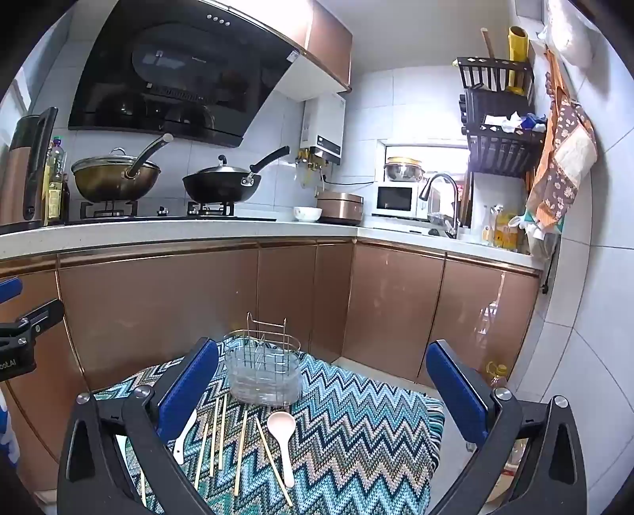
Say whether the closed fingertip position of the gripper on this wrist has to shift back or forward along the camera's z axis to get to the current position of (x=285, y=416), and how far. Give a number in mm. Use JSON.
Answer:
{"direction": "forward", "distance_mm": 243}

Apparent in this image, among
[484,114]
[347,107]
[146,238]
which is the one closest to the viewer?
[146,238]

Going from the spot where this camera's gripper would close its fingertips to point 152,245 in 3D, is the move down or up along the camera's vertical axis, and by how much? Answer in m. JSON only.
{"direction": "up", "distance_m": 0.091}

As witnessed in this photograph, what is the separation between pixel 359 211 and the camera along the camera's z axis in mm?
1602

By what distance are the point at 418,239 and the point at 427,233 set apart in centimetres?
52.6

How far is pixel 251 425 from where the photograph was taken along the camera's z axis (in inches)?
14.20

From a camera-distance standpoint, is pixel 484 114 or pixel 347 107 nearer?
pixel 484 114

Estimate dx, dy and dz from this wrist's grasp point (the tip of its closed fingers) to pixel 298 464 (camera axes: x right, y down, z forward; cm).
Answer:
(-3.8, 26.3, 15.7)

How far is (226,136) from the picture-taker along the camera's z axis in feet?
3.293

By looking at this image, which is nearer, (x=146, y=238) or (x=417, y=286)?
(x=146, y=238)

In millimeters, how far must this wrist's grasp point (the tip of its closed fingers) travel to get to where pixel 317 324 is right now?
945

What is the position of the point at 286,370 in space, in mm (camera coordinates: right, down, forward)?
(-64, 179, 406)

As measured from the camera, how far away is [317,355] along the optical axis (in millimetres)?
1116

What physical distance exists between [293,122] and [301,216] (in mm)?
668

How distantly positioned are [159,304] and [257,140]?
1124 mm

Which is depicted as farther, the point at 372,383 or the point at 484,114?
the point at 484,114

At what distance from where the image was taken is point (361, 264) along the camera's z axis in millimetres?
1184

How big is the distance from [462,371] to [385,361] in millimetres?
1195

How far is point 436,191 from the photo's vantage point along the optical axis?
1.364 m

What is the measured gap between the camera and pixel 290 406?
43.0cm

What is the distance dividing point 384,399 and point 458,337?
0.660 m

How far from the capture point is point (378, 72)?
1480 mm

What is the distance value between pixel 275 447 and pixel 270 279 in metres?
0.530

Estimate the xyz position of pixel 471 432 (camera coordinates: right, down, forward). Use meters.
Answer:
(0.055, 0.060, 0.063)

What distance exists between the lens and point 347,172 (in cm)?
175.0

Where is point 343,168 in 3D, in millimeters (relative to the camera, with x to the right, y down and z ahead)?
(162, -780, 1760)

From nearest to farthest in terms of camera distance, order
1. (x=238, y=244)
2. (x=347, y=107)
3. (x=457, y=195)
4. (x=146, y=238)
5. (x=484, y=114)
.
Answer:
1. (x=146, y=238)
2. (x=238, y=244)
3. (x=484, y=114)
4. (x=457, y=195)
5. (x=347, y=107)
